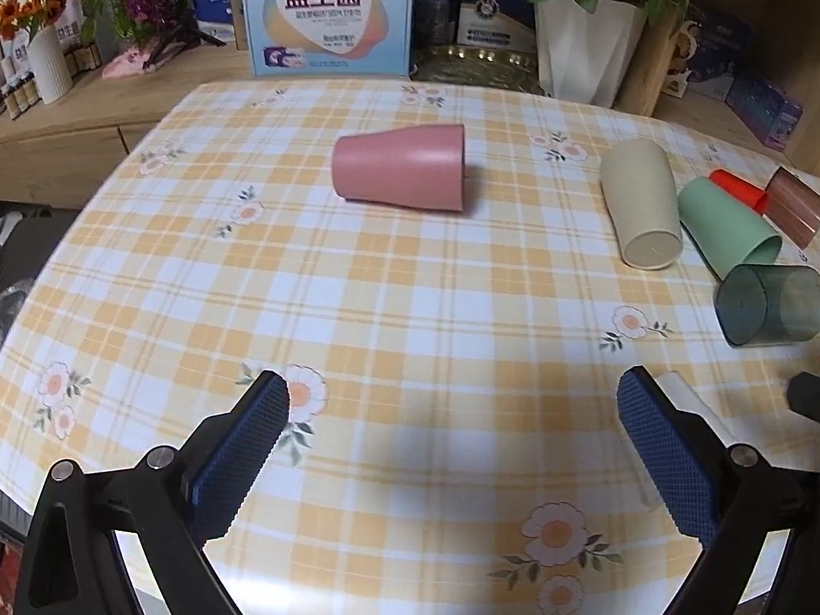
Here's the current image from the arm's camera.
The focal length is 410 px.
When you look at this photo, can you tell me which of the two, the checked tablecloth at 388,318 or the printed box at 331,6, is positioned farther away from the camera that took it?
The printed box lies farther out.
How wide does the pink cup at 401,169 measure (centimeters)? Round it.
I'd estimate 6 cm.
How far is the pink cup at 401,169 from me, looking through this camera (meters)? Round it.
The pink cup at 401,169 sits about 0.30 m away.
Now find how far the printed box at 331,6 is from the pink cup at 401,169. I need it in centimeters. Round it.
Estimated: 40 cm.
